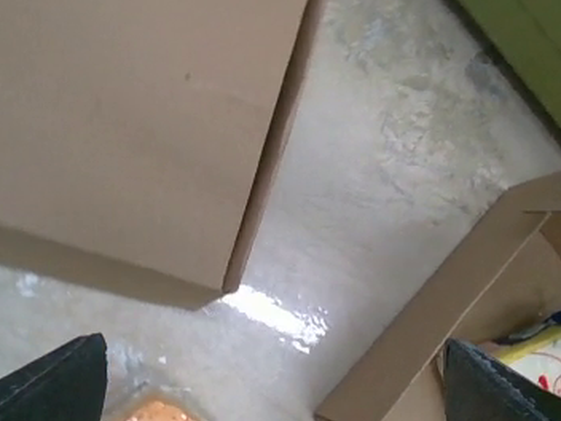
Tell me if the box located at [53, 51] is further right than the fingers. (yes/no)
no
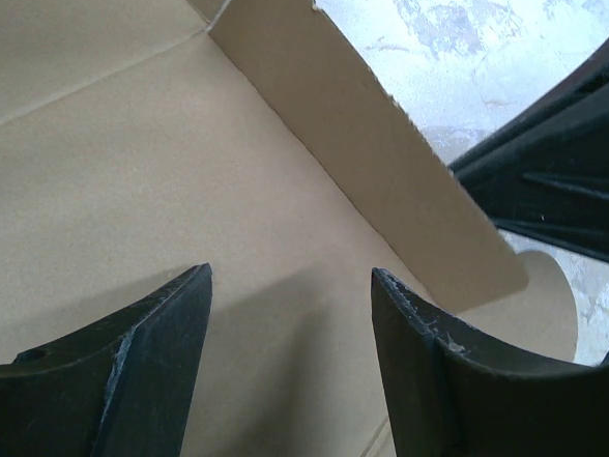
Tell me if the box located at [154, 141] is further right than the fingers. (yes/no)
no
